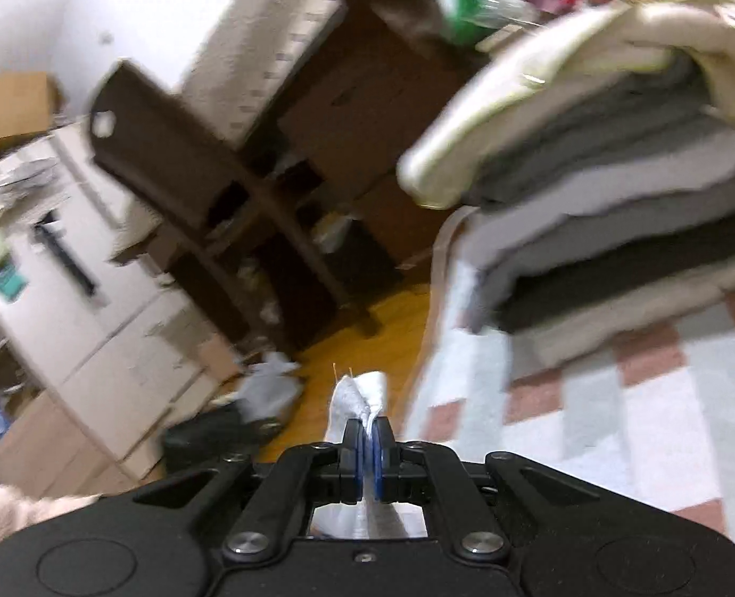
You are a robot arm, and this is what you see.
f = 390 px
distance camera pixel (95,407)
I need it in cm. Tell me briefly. Pixel (95,407) appears at a camera distance of 129.8cm.
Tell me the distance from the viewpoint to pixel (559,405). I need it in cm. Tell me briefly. From where the picture was taken, pixel (559,405) is about 33.9cm away.
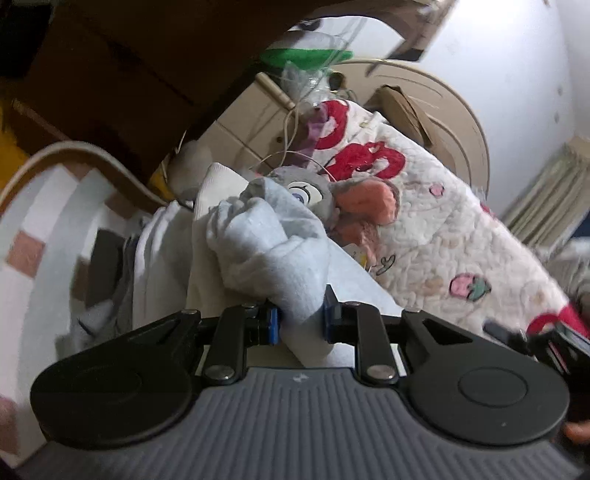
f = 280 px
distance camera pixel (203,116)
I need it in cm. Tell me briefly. Pixel (203,116) appears at a camera distance of 64.4cm.
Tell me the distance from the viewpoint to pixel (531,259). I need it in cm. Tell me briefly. From where the picture was taken, pixel (531,259) is about 39.5cm away.
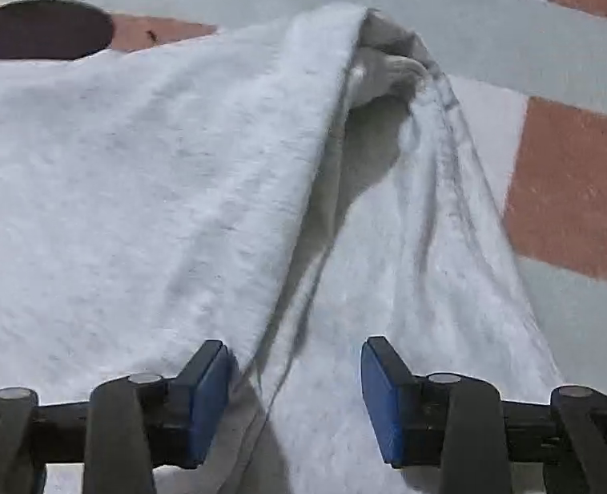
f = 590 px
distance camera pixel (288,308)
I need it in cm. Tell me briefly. Pixel (288,308) appears at a camera distance of 15.5cm.
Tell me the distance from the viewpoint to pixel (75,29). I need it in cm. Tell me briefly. From where the picture was taken, pixel (75,29) is about 26.4cm away.
